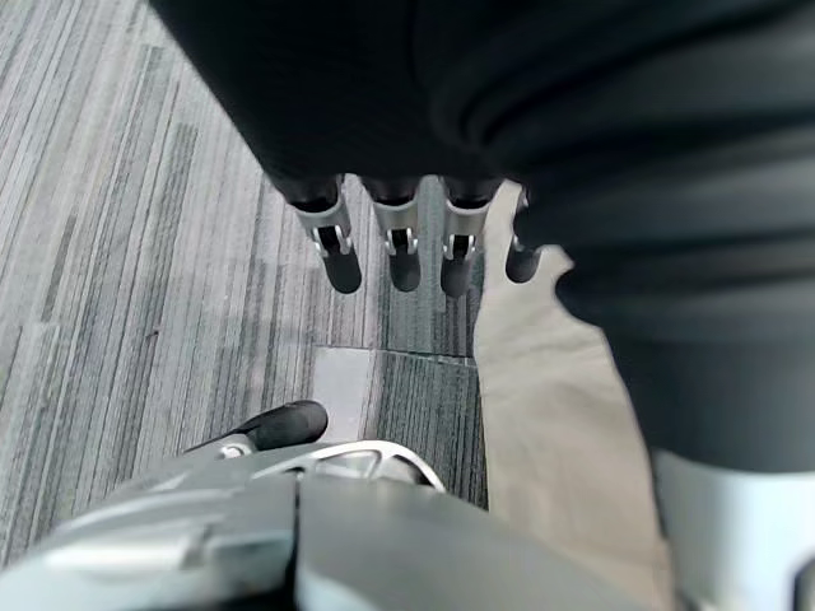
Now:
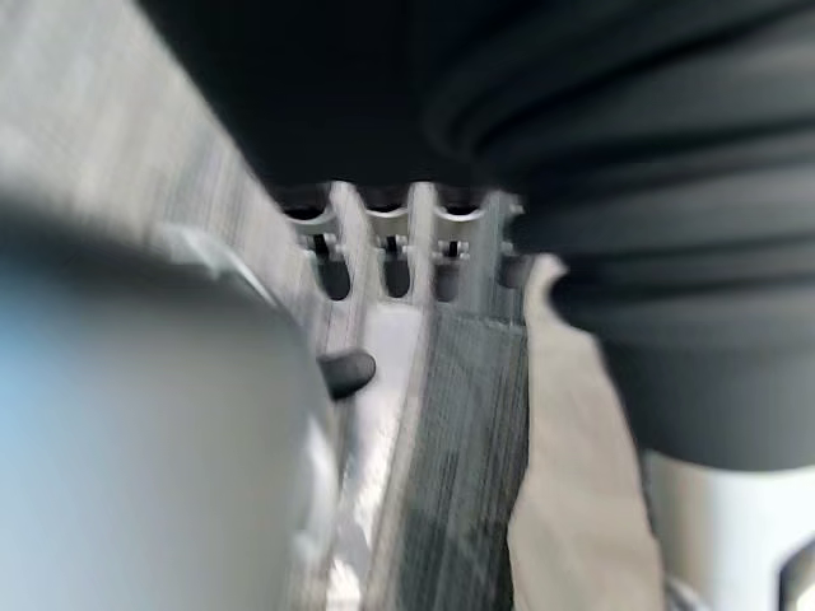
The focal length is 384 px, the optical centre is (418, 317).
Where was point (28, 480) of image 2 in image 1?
out of view
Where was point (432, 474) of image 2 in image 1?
hidden
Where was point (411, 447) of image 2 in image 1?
hidden
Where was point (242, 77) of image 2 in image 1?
on the gripper
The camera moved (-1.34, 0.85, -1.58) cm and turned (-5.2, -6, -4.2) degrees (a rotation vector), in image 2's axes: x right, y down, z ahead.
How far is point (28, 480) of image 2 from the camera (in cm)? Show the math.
Same point in image 1: out of view, so can't triangulate
Depth by eye ≈ 6.1 cm
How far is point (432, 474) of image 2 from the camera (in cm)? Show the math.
Same point in image 1: hidden, so can't triangulate
Depth by eye ≈ 54.5 cm
